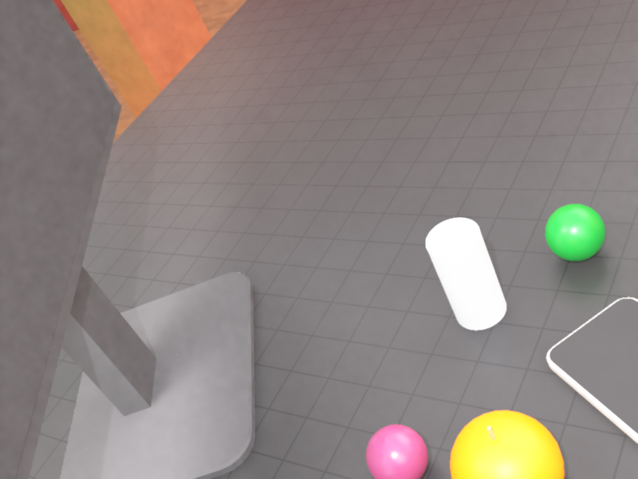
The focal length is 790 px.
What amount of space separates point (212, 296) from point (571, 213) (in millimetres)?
328

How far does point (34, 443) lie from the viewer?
47.2 centimetres

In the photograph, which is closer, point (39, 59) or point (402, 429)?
point (402, 429)

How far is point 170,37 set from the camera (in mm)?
1909

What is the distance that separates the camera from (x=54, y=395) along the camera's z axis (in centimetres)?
73.0

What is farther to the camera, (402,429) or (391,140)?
(391,140)

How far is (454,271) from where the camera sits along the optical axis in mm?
551

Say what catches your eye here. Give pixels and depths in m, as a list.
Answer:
- cylinder (466, 273): 0.552 m
- ball (575, 232): 0.573 m

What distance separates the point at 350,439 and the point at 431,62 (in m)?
0.500

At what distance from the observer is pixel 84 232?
63.0cm

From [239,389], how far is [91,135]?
26.6cm

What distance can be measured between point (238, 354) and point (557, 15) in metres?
0.524

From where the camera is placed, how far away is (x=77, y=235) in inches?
24.23

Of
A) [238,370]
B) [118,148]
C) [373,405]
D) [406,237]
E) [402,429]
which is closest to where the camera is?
[402,429]

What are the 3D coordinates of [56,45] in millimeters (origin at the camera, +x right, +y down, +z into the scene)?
(-233, -172, 703)

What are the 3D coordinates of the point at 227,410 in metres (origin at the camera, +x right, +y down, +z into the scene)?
(-0.071, 0.133, 0.615)

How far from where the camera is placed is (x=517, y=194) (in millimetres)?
683

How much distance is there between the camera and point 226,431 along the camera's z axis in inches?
23.63
